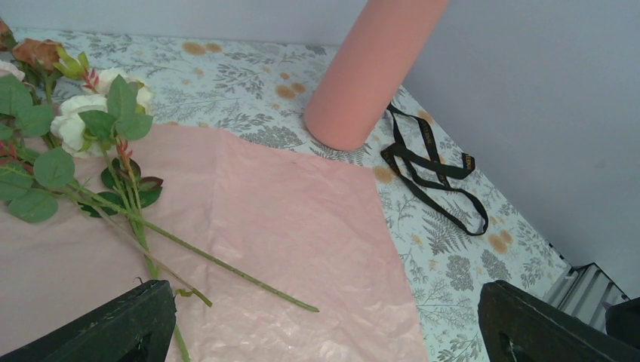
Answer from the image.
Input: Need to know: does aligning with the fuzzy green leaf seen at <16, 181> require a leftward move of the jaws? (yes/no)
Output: Yes
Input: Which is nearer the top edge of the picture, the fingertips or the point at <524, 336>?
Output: The fingertips
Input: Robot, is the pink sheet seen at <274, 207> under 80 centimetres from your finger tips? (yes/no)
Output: Yes
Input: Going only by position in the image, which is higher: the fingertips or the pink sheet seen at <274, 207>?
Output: The pink sheet seen at <274, 207>
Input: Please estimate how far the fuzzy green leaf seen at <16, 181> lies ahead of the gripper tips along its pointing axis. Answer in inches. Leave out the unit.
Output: 8.0
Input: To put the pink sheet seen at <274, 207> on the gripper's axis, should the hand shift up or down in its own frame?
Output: down
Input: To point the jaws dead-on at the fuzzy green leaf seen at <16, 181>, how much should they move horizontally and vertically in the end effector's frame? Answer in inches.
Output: 11.6 left, 2.4 down
